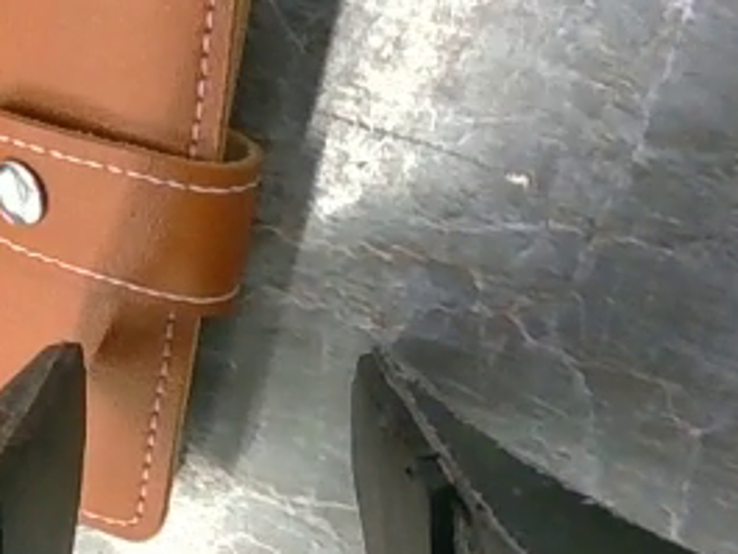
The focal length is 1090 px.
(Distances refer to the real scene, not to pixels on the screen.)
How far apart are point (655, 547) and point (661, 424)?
5.8 cm

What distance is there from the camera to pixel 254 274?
0.158 m

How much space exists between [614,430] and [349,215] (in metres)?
0.044

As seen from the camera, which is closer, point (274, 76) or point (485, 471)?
point (485, 471)

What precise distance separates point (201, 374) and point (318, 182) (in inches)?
1.48

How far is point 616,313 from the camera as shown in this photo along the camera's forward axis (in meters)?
0.139

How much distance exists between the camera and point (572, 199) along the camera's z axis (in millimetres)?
138

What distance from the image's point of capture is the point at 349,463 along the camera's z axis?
161 millimetres

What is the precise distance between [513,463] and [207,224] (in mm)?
54

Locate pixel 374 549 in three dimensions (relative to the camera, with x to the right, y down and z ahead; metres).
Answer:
(0.000, 0.030, 0.123)

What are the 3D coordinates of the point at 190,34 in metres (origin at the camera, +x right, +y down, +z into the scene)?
(-0.022, -0.029, 0.130)

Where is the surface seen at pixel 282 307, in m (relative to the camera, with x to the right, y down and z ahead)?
(-0.013, 0.004, 0.158)

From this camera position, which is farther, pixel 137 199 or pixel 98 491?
pixel 98 491

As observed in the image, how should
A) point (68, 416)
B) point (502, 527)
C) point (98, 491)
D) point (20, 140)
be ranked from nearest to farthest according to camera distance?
point (502, 527) → point (68, 416) → point (20, 140) → point (98, 491)

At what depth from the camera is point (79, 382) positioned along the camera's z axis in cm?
13.7

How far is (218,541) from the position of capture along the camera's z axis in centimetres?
17.5

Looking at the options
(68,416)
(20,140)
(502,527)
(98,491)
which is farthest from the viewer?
(98,491)

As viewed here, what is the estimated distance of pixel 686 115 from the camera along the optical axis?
0.426 ft

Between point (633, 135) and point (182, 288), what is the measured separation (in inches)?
2.33

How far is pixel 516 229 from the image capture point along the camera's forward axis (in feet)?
0.464

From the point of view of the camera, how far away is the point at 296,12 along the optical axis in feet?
0.474

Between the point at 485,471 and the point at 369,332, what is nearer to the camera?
the point at 485,471

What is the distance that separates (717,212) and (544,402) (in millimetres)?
33
